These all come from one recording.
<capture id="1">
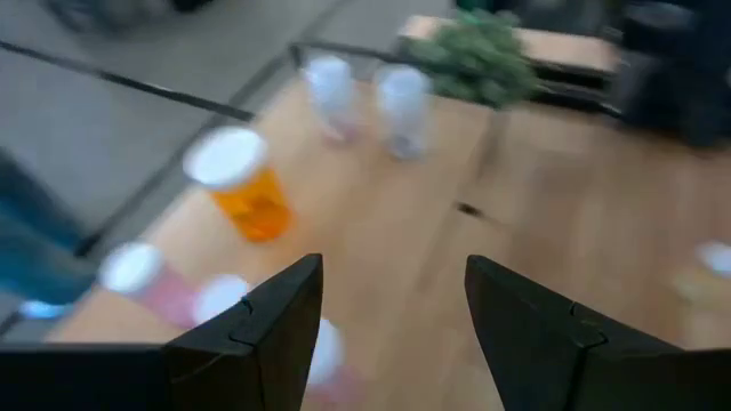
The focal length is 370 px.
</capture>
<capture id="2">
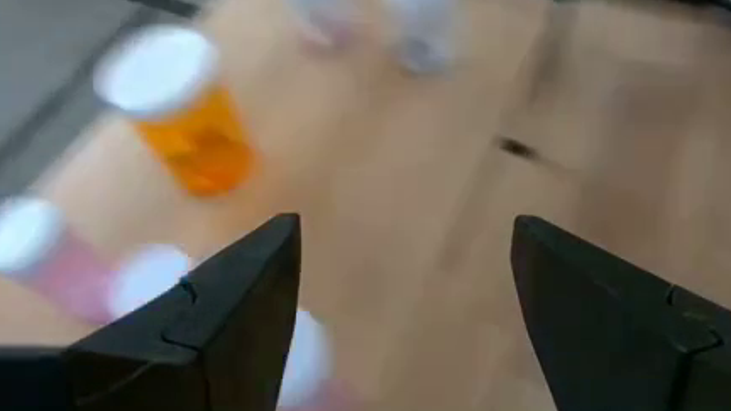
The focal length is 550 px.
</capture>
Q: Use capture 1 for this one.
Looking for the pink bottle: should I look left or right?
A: Left.
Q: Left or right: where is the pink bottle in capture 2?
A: Left.
